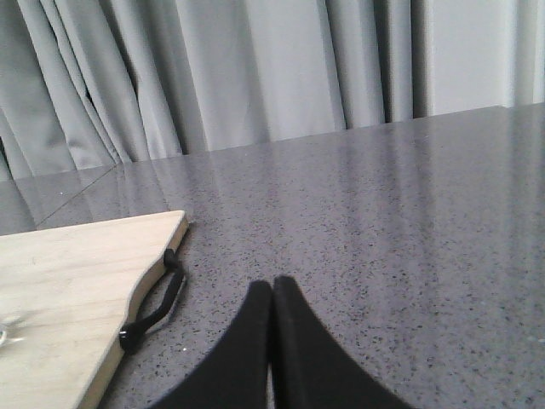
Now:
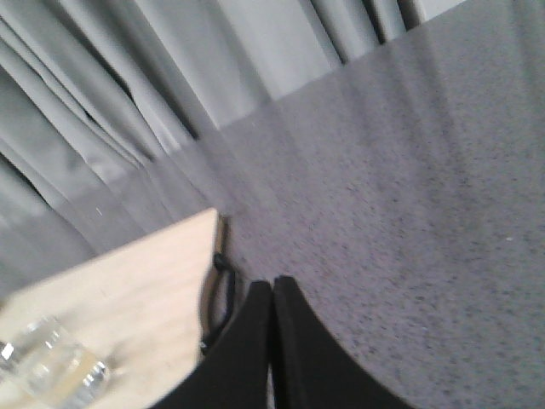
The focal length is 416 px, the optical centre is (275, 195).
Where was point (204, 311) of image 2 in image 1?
[137, 300]
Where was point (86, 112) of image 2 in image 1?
[87, 91]
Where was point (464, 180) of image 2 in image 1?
[442, 245]
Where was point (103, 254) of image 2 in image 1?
[48, 229]
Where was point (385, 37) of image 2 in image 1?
[391, 118]
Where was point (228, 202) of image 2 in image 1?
[197, 211]
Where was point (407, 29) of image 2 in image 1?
[414, 117]
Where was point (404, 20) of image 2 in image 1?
[412, 107]
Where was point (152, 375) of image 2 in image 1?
[53, 349]
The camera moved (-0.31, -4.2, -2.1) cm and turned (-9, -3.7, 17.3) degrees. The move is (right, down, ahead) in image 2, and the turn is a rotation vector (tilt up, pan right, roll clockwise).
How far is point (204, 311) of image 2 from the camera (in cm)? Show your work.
Same point in image 1: (137, 300)
Lens distortion: small
Without the rotation = (137, 300) rotated by (9, 3.7, -17.3) degrees = (196, 263)
Disparity in y = 263 - 311 = -48 px
Pixels from centre = 263 - 195 = 68 px
Depth = (focal length · move down - pixels from centre · move ahead) / disparity = (416 · (-4.2) - 68 · (-2.1)) / (-48) = (-1747.2 - (-142.8)) / (-48) = -1604.4 / (-48) = 33.4 cm
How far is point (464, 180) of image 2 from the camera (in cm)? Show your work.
Same point in image 1: (442, 245)
Lens distortion: small
Without the rotation = (442, 245) rotated by (9, 3.7, -17.3) degrees = (472, 123)
Disparity in y = 123 - 180 = -57 px
Pixels from centre = 123 - 195 = -72 px
Depth = (focal length · move down - pixels from centre · move ahead) / disparity = (416 · (-4.2) - (-72) · (-2.1)) / (-57) = (-1747.2 - 151.2) / (-57) = -1898.4 / (-57) = 33.3 cm
